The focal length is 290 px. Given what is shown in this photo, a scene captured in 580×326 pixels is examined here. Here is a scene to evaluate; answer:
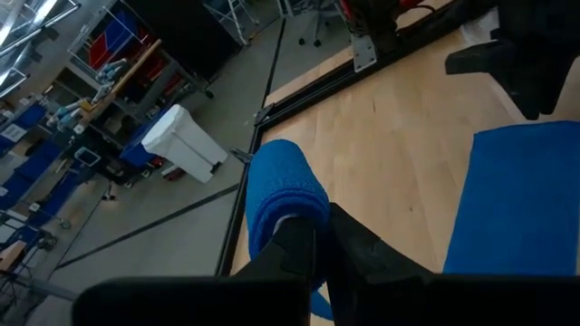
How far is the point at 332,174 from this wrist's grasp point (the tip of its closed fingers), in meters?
0.406

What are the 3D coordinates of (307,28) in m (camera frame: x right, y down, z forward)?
(0.178, -1.543, 3.289)

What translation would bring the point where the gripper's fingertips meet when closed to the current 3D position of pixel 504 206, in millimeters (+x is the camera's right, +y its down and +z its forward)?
(218, 25, 202)

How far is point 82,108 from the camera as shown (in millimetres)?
3144

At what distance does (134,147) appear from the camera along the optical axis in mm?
2846

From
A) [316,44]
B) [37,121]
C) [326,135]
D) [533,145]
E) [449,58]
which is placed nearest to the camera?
[449,58]

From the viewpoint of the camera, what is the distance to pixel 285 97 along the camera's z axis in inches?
30.69

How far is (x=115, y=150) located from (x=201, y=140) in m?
1.629

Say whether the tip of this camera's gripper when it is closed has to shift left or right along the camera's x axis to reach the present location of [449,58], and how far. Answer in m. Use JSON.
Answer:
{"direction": "right", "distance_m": 0.153}

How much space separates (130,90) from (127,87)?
0.041 meters

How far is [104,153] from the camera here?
343.3 centimetres

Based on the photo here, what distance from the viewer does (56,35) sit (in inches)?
182.37

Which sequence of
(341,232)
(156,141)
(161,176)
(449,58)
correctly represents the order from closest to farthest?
(341,232) < (449,58) < (156,141) < (161,176)

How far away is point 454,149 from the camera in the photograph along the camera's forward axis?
39.2 centimetres

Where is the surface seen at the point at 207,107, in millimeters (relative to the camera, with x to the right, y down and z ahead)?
(-1080, -752, 3777)

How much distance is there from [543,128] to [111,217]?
4.232 m

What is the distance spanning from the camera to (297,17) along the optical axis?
380.0 cm

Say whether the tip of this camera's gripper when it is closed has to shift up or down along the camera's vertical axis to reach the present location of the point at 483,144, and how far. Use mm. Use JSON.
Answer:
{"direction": "up", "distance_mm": 46}

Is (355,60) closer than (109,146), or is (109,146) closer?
(355,60)

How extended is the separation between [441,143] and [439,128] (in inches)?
1.19

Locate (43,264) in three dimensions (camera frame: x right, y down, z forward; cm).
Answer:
(-354.4, 142.1, 415.3)

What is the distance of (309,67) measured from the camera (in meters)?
2.654

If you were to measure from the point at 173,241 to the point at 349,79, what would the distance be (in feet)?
7.050

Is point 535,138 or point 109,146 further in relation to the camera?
point 109,146

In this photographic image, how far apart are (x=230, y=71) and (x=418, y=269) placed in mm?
4428

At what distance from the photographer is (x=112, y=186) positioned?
13.788 feet

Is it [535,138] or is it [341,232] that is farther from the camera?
[535,138]
